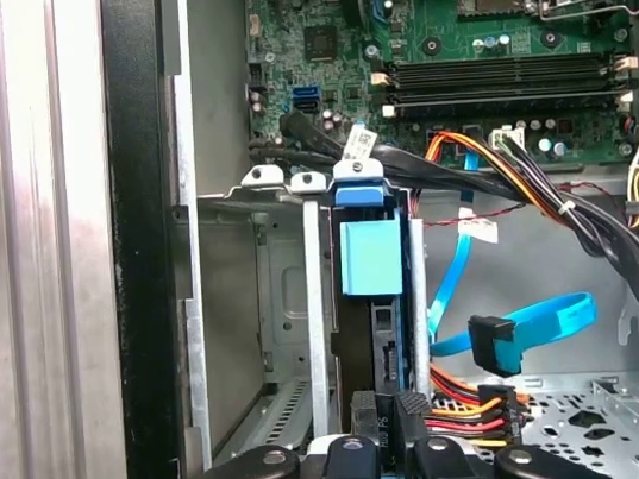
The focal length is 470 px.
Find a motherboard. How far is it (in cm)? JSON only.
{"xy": [411, 39], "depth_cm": 30.3}
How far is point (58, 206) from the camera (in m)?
0.339
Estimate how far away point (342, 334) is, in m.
0.172
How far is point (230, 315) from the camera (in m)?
0.259
